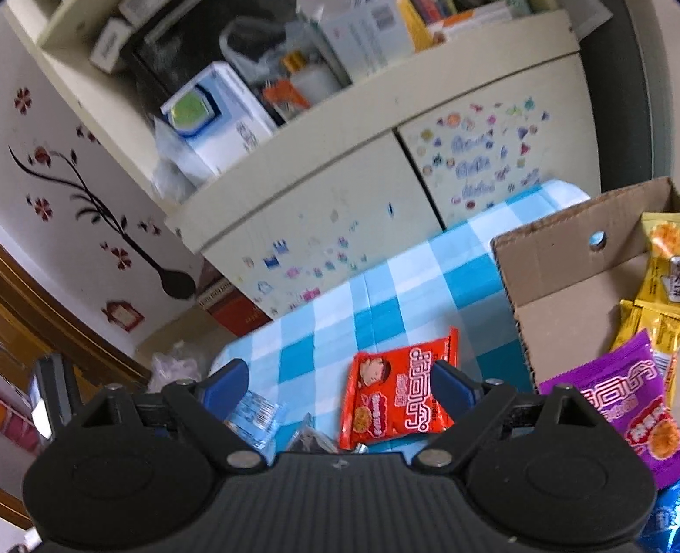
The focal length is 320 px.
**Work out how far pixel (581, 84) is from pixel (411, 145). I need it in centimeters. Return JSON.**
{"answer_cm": 24.0}

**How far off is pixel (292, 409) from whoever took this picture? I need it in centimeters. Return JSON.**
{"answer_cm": 32.0}

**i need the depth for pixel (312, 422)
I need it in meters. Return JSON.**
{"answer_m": 0.294}

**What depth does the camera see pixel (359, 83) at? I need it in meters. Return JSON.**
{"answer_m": 0.266}

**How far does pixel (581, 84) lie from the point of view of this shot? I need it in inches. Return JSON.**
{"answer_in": 9.9}

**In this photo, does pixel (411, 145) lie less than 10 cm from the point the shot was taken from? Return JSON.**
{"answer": false}

